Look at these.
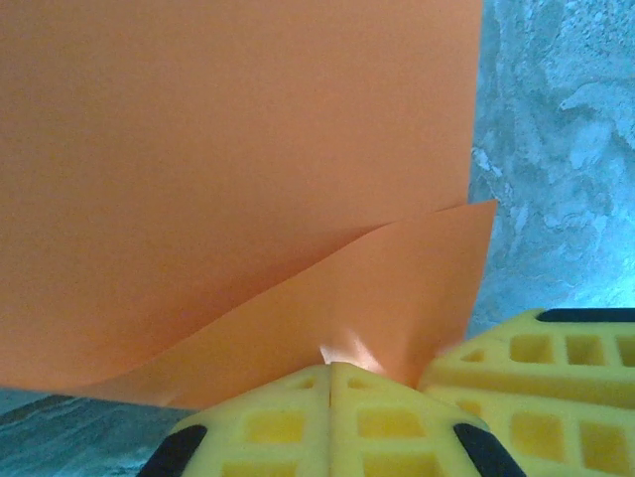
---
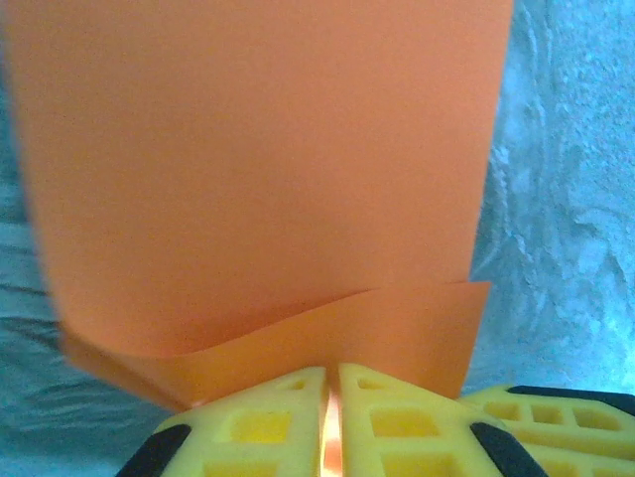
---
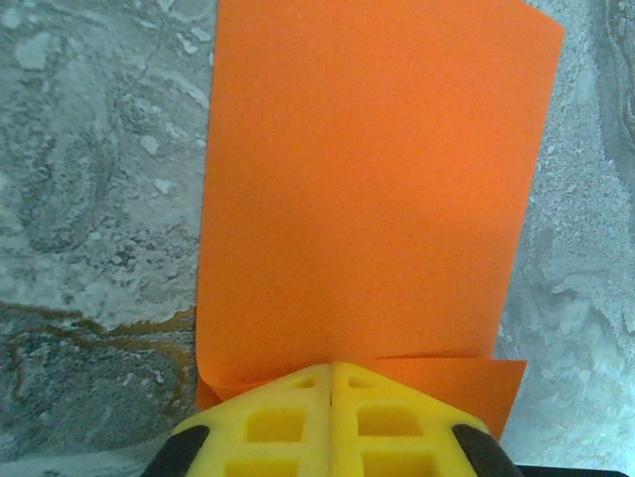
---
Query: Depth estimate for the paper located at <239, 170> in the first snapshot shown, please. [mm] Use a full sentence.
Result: The image puts the paper located at <239, 170> in the first snapshot shown at a depth of 64 mm.
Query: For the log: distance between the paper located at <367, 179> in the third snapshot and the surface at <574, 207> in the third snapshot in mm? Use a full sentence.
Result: As the crow flies, the paper located at <367, 179> in the third snapshot to the surface at <574, 207> in the third snapshot is 102 mm.
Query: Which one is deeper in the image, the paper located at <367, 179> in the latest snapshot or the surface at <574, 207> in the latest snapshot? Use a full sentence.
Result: When the surface at <574, 207> in the latest snapshot and the paper located at <367, 179> in the latest snapshot are compared by camera distance, the farther is the surface at <574, 207> in the latest snapshot.
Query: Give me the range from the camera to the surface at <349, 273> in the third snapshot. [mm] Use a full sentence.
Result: The surface at <349, 273> in the third snapshot appears at a camera distance of 89 mm.
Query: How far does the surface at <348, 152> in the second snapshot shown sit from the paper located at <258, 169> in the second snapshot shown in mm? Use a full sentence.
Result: The real-world distance between the paper located at <258, 169> in the second snapshot shown and the surface at <348, 152> in the second snapshot shown is approximately 20 mm.
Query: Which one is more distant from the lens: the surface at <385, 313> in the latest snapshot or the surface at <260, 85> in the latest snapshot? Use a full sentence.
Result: Of the surface at <385, 313> in the latest snapshot and the surface at <260, 85> in the latest snapshot, the one farther from the camera is the surface at <385, 313> in the latest snapshot.
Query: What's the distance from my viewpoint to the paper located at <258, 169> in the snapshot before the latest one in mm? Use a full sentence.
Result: From the lens, the paper located at <258, 169> in the snapshot before the latest one is about 70 mm away.
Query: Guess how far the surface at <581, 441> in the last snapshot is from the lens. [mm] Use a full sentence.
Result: The range from the camera to the surface at <581, 441> in the last snapshot is 199 mm.
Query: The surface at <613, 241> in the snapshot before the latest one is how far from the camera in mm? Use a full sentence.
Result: The camera sees the surface at <613, 241> in the snapshot before the latest one at a depth of 167 mm.
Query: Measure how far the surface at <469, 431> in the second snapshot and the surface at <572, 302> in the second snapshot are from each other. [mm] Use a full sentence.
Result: distance from the surface at <469, 431> in the second snapshot to the surface at <572, 302> in the second snapshot is roughly 127 mm
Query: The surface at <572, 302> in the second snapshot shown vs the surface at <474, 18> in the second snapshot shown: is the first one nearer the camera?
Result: No.
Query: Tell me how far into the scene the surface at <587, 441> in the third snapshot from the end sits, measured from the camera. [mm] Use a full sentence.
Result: Seen from the camera, the surface at <587, 441> in the third snapshot from the end lies at a depth of 79 mm.
